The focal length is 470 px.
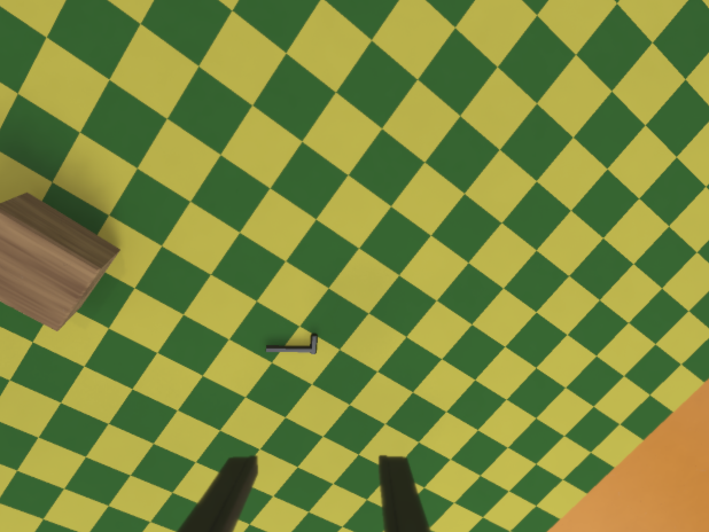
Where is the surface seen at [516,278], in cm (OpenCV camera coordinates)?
(10.9, 0.8, 31.7)

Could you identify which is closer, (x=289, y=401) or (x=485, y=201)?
(x=485, y=201)

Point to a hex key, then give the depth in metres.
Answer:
(296, 349), 0.311 metres

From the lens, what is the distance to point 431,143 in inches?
10.93

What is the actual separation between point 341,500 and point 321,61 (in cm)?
31.6

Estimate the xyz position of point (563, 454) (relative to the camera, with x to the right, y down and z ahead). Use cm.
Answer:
(16.9, 15.2, 38.0)

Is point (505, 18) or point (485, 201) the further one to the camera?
point (485, 201)

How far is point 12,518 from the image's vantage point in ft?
1.106

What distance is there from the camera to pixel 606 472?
394mm

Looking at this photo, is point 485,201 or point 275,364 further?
point 275,364

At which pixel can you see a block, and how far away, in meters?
(43, 259), 0.241 meters

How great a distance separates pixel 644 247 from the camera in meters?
0.320

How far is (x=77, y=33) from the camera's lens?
9.30 inches

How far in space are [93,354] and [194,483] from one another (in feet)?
0.402

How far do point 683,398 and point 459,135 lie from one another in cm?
28.6

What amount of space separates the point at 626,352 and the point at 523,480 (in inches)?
5.24

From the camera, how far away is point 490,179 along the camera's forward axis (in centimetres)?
29.0

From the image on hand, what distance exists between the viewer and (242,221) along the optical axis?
28.1cm

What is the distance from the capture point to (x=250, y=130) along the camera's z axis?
10.34 inches
